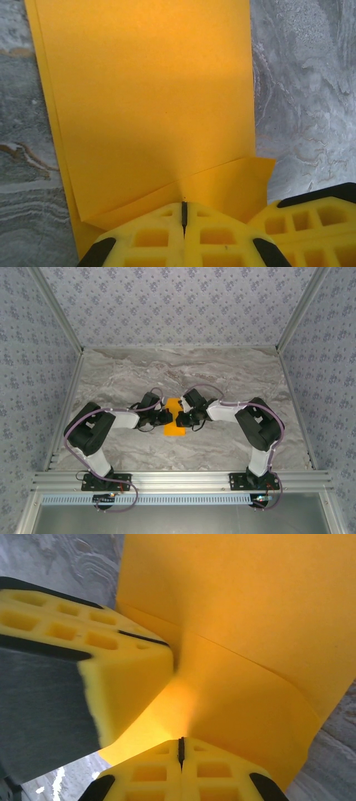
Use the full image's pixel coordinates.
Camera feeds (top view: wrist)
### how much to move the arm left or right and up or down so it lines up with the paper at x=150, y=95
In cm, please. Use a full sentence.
In the plane perpendicular to the gripper's axis, the tool must move to align with the paper at x=150, y=95 by 1.3 cm left and 4.9 cm up.

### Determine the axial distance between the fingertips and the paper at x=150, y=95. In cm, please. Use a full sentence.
The axial distance from the jaws to the paper at x=150, y=95 is 1.1 cm.

